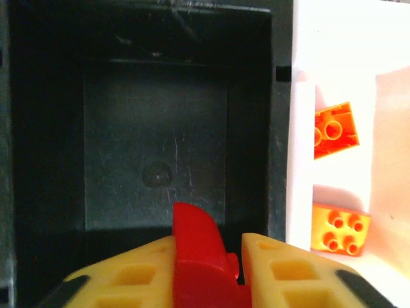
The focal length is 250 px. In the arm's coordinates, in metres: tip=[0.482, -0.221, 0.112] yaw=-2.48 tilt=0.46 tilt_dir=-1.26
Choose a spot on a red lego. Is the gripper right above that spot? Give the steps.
Red lego: pixel (197, 253)
Where the gripper would land: (211, 245)
Offset right in the picture ~ -0.007 m
Offset up in the picture ~ 0.007 m (measured parallel to the ground, though from here the point appears below the landing spot)
Picture right, in the arm's axes = (cos(yaw), sin(yaw)) = (cos(-2.48), sin(-2.48)) = (-0.789, -0.614)
Picture up, in the arm's axes = (-sin(yaw), cos(yaw)) = (0.614, -0.789)
Move = offset right * picture right + offset up * picture up = -0.007 * (-0.789, -0.614) + 0.007 * (0.614, -0.789) = (0.010, -0.001) m
New position = tip + move = (0.482, -0.221) + (0.010, -0.001) = (0.492, -0.222) m
Length of the move = sqrt(0.010**2 + (-0.001)**2) = 0.010 m
Lined up (within 0.02 m)? 0.010 < 0.02, so yes
